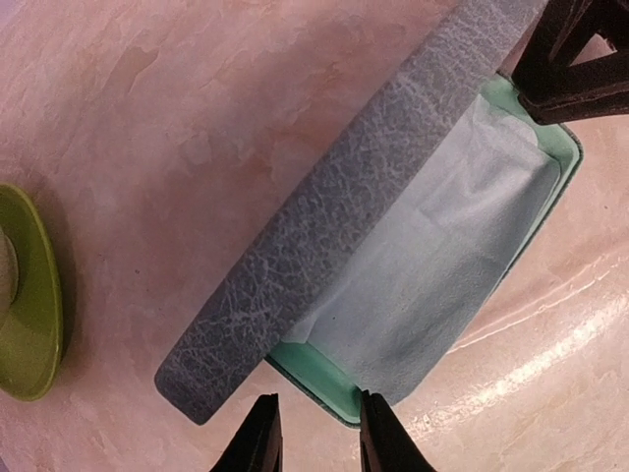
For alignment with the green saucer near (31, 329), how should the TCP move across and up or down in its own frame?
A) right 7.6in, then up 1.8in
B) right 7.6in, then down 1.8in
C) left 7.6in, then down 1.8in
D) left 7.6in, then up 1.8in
C)
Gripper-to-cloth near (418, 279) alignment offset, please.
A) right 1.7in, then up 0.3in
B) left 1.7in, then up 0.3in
A)
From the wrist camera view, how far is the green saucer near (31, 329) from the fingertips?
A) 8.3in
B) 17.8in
A)
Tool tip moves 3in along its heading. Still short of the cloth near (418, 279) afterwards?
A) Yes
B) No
B)
